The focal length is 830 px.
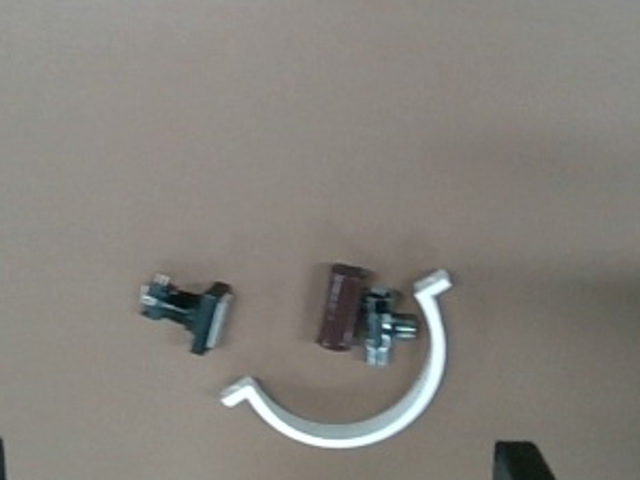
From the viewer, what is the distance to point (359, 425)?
0.68 meters

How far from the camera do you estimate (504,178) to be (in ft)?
2.06

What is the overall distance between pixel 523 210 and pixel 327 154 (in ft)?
0.51

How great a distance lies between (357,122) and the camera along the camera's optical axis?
619 mm

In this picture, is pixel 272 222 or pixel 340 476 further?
pixel 340 476

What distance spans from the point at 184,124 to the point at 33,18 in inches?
5.42

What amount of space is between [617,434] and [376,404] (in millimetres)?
195

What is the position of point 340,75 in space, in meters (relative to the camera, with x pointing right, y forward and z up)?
(0.015, 0.610, 0.123)

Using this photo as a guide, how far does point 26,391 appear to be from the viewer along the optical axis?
0.68 m

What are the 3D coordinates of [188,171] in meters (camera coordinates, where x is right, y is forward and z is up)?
(-0.101, 0.630, 0.053)

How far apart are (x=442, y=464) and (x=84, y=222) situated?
0.35m

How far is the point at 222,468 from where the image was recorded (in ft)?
2.28

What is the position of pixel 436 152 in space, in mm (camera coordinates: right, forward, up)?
(87, 624, 67)

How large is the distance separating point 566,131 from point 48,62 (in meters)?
0.39

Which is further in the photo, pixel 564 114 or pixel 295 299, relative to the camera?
pixel 295 299

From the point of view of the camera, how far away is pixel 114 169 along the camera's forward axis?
0.63m

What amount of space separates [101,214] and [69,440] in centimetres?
19.5

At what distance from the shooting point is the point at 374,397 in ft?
2.22

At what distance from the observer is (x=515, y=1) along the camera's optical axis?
0.59 metres

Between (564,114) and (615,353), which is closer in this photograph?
(564,114)

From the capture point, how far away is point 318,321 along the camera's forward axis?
0.66 meters
